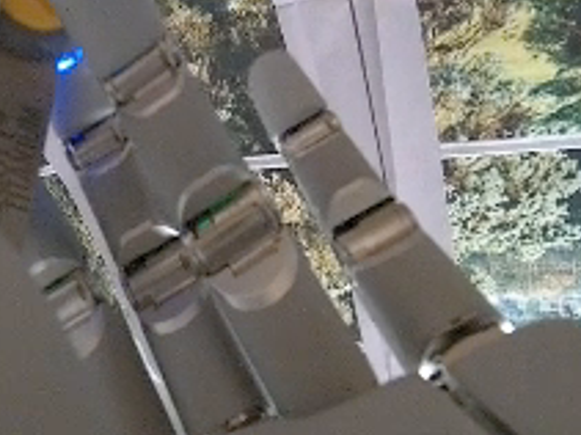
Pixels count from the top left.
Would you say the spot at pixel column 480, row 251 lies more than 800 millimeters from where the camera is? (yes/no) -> No.
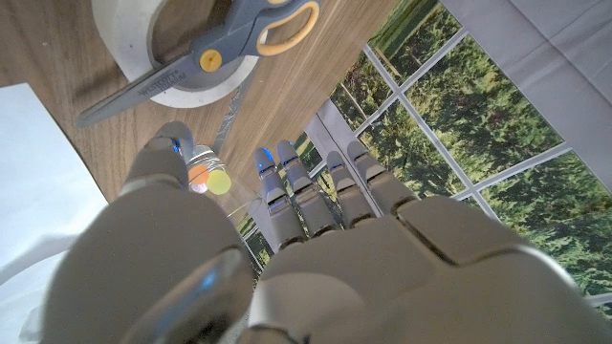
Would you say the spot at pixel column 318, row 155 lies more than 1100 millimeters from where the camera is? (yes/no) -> No.
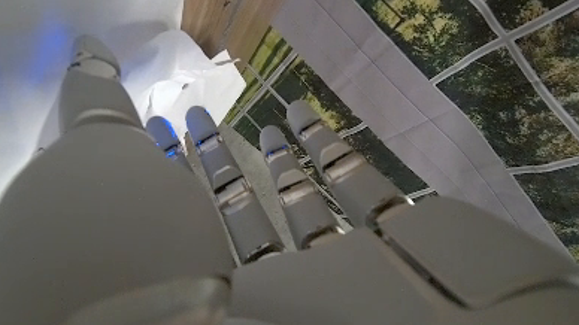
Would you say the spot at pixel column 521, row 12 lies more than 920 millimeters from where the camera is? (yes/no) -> No.
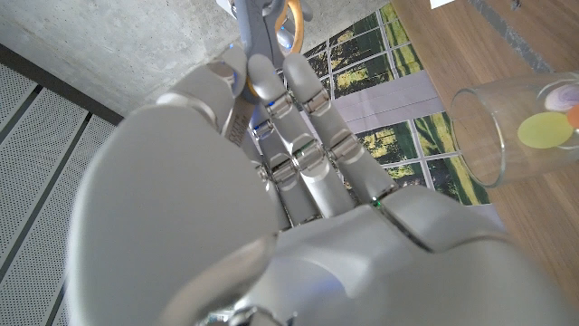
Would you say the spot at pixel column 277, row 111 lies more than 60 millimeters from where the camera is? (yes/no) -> Yes.
